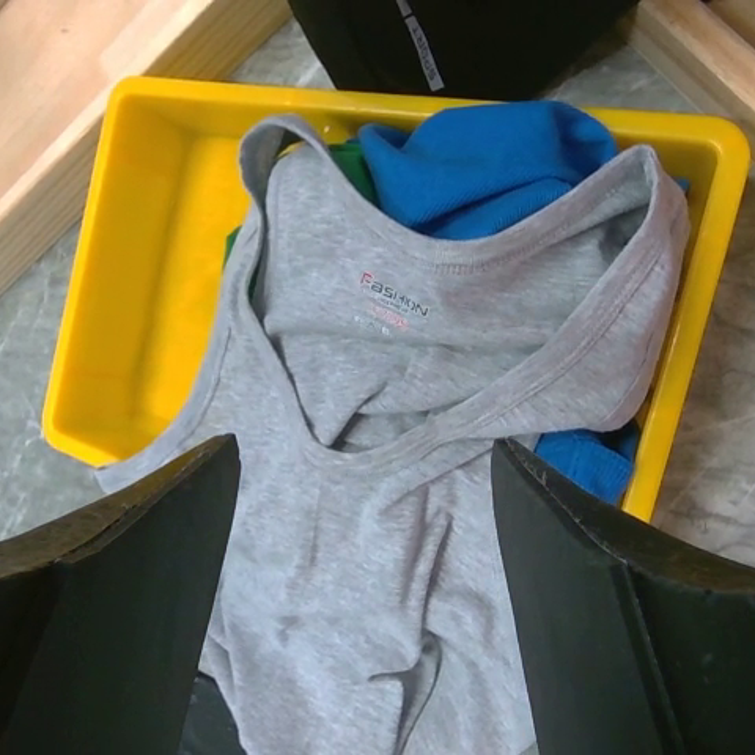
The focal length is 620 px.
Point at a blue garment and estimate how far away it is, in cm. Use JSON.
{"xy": [482, 165], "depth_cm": 25.4}
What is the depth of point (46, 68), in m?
0.508
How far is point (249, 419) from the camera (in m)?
0.352
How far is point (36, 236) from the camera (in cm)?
48.7
